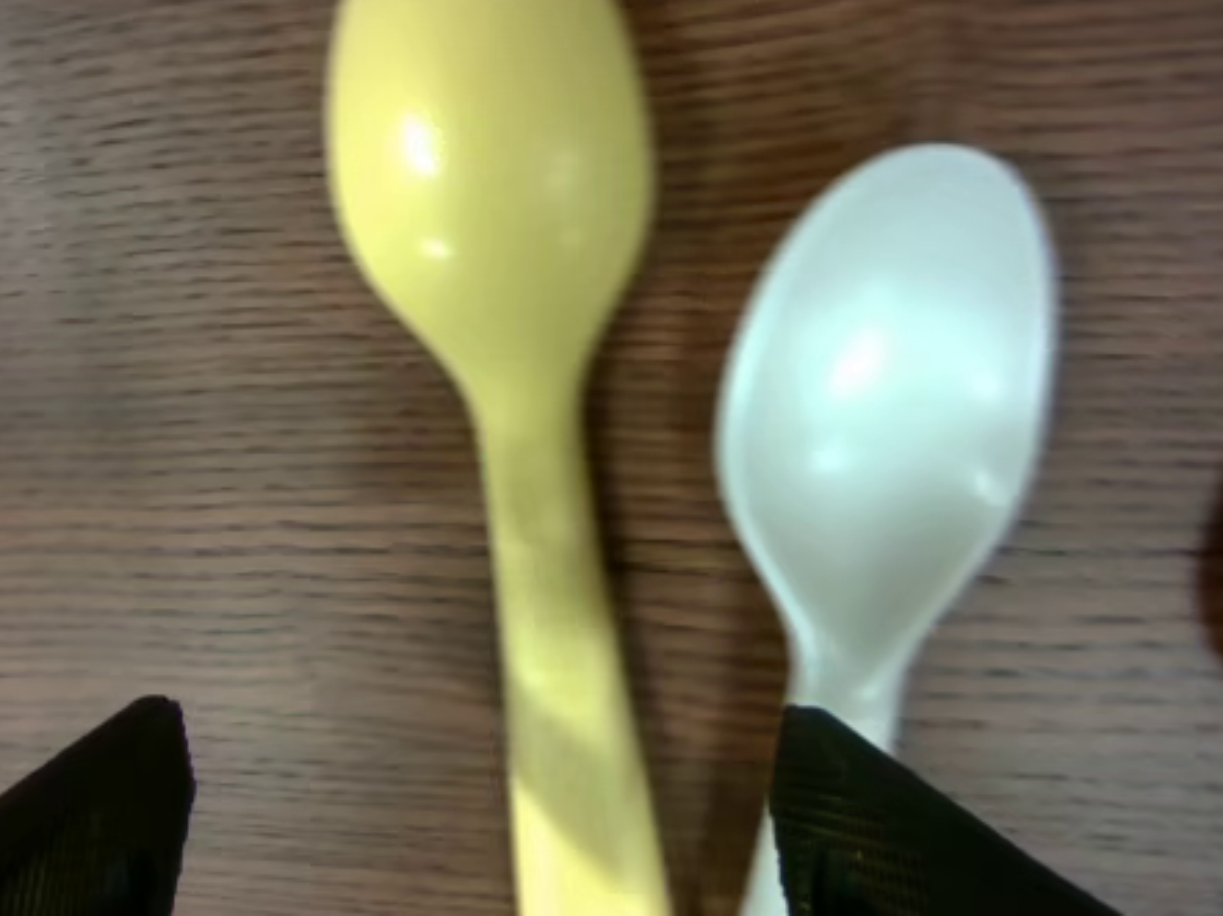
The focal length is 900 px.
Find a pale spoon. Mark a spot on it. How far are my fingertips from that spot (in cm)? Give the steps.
Where the fingertips would meet: at (476, 744), depth ~ 9.5 cm
Pale spoon: at (889, 363), depth ~ 9.4 cm
Ahead = object depth - fingertip depth = 9.4 - 9.5 = -0.1 cm
Right of the fingertips ~ 4.3 cm
Down from the fingertips ~ -4.0 cm
Total distance = sqrt(ahead**2 + right**2 + down**2) = sqrt((-0.1)**2 + 4.3**2 + (-4.0)**2) = 5.9 cm
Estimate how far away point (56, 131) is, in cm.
10.9
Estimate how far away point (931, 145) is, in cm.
9.4
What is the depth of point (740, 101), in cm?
9.7
